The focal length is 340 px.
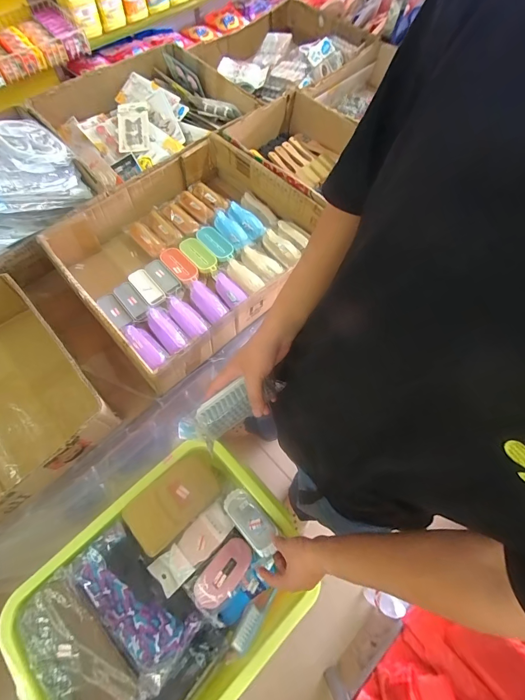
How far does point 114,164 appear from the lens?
37.21 inches

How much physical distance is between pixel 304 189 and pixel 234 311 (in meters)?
0.370

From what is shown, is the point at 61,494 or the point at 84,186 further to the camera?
the point at 84,186

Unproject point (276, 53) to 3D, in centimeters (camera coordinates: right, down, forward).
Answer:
(4.0, -108.4, 119.0)

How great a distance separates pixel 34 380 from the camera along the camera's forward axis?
748mm

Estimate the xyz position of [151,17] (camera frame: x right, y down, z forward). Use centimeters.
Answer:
(-66.4, -195.4, 183.5)

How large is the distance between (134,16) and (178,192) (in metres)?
1.680

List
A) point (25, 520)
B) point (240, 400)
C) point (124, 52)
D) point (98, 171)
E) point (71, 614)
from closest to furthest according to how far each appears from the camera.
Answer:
point (240, 400) < point (71, 614) < point (25, 520) < point (98, 171) < point (124, 52)

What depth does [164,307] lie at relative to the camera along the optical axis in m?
0.821

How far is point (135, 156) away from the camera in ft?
3.152

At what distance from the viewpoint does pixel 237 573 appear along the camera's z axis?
2.133 ft

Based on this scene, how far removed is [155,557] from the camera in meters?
0.642

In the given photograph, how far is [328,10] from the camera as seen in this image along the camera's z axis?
3.918 feet

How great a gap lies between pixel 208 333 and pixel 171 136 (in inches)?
28.10

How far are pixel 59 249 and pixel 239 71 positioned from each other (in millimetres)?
888

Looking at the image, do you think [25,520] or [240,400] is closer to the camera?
[240,400]

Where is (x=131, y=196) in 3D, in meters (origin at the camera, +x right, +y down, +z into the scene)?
(-0.361, -0.418, 0.863)

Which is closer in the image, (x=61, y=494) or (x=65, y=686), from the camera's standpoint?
(x=65, y=686)

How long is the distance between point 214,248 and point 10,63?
1.553m

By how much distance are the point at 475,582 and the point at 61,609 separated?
64.1cm

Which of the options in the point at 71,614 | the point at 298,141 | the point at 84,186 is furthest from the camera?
the point at 298,141

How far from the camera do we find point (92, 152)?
0.950 meters

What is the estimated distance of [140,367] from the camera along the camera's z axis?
65.3 centimetres
